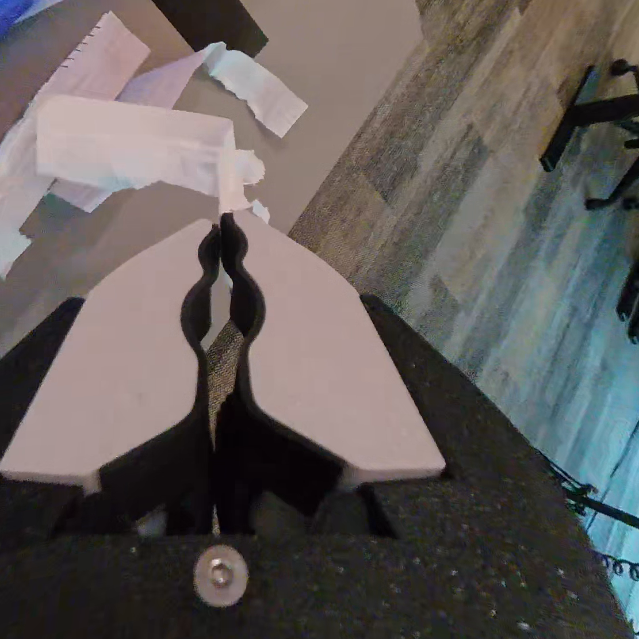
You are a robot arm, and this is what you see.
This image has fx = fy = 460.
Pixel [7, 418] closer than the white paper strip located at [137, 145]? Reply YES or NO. YES
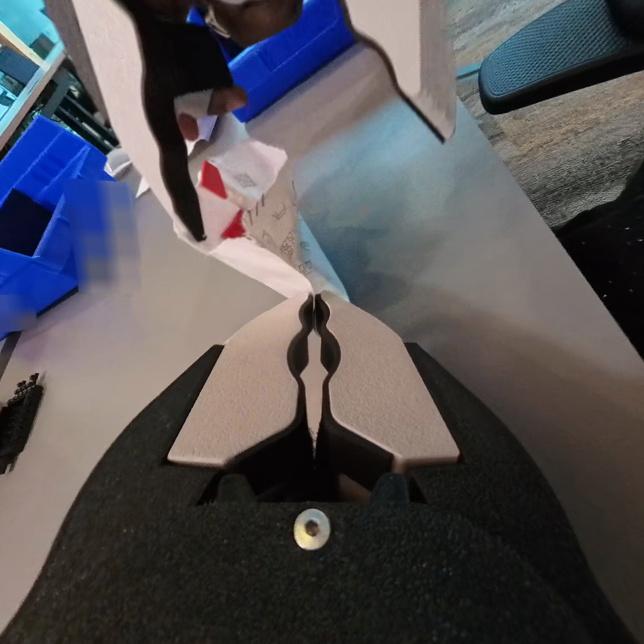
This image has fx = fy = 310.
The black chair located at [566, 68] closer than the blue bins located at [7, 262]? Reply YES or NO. YES
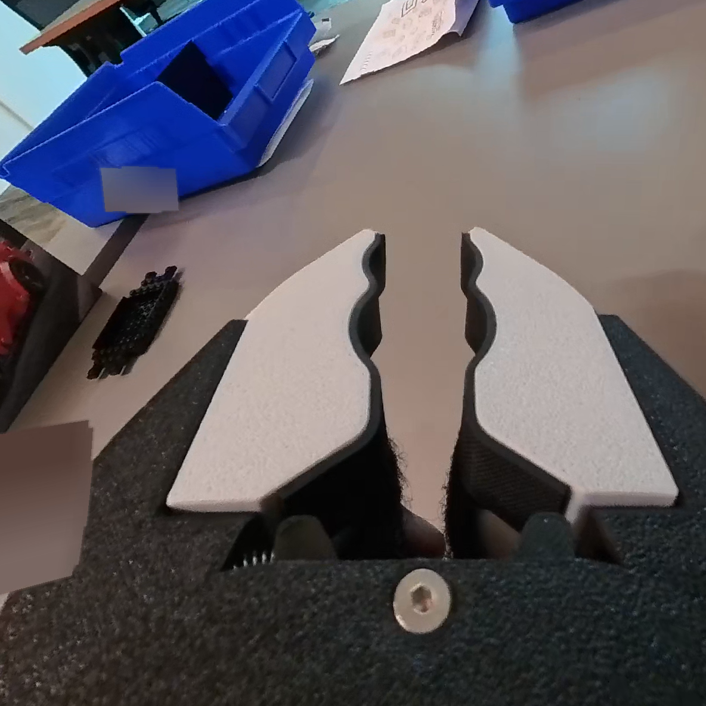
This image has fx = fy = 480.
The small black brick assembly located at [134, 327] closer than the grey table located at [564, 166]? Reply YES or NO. NO
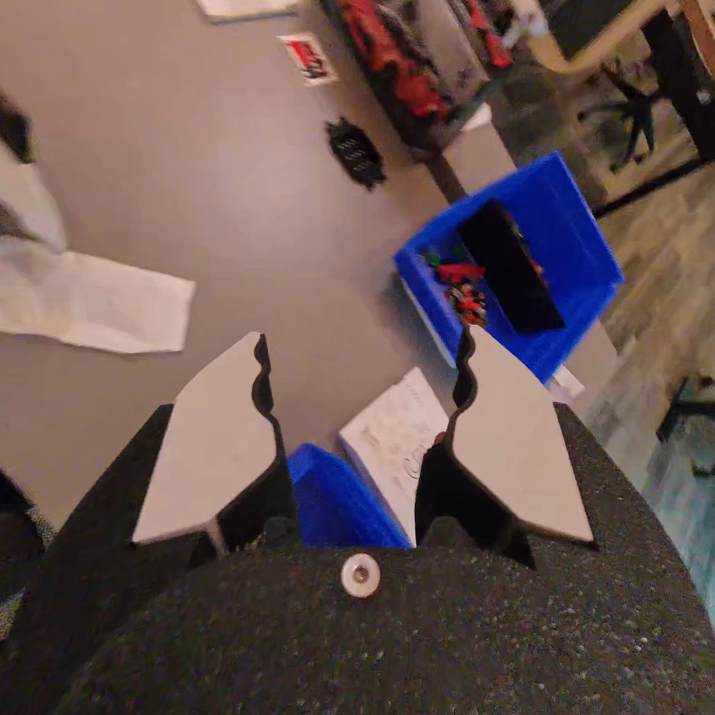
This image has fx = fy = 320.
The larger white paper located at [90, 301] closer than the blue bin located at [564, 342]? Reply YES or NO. YES
